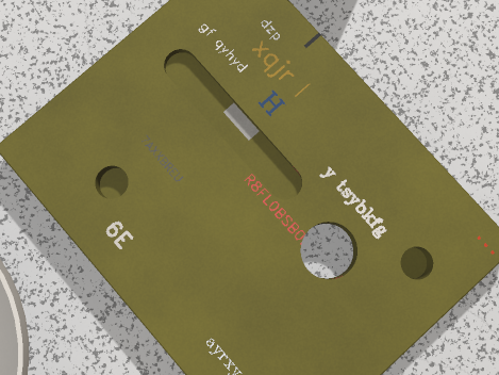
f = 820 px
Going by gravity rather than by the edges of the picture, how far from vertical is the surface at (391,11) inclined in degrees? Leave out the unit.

90

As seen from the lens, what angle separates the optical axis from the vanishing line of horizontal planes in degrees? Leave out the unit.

85

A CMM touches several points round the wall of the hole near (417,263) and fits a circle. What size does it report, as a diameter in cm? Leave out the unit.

1

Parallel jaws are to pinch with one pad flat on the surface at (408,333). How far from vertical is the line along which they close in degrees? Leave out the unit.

0

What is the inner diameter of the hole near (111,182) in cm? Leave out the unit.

1

